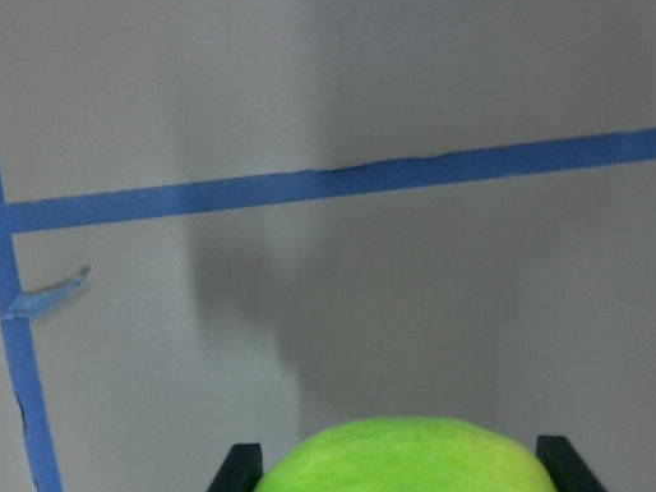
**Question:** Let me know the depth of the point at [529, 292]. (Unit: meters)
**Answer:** approximately 0.197 m

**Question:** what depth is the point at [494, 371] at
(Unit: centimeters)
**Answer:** approximately 20.2 cm

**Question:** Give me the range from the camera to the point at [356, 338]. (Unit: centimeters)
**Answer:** approximately 20.2 cm

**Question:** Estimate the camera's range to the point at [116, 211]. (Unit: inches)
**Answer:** approximately 7.8 in

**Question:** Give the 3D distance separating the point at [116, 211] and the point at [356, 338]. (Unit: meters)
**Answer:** approximately 0.090 m

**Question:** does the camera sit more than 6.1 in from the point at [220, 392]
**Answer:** yes

